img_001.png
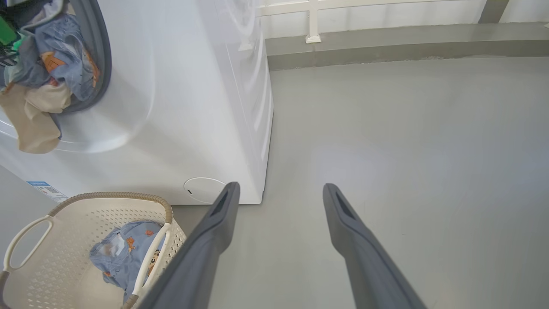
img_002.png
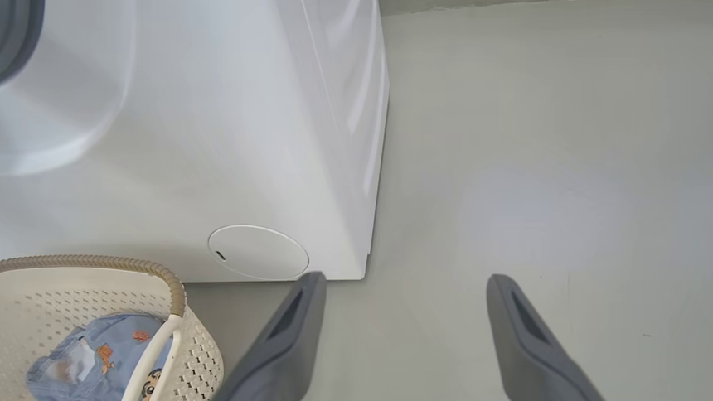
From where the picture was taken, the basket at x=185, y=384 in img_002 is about 0.35 m away.
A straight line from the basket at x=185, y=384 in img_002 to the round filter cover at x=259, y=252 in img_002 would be 0.15 m long.
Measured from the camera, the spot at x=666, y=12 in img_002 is 0.74 m away.
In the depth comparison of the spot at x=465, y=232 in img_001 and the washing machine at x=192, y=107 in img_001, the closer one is the washing machine at x=192, y=107 in img_001.
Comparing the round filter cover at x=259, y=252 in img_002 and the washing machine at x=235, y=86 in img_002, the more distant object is the round filter cover.
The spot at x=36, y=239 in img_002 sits 0.47 m from the camera.
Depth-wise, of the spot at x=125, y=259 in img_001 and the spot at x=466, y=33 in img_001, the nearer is the spot at x=125, y=259 in img_001.
